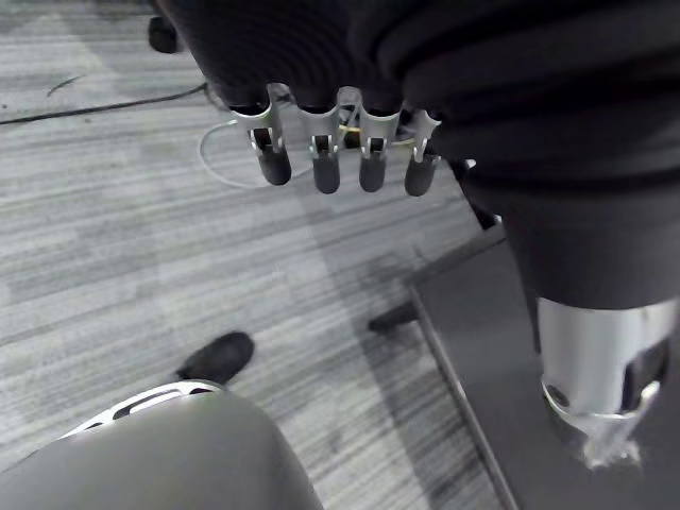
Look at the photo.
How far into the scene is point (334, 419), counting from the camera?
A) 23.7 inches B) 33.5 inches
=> A)
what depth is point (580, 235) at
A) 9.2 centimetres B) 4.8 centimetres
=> B)
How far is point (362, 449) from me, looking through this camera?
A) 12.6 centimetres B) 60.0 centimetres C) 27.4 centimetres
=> B)
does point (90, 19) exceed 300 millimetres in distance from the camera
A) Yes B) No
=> A)
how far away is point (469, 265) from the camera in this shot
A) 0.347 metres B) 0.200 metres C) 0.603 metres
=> A)
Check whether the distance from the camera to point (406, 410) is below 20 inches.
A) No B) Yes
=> A)
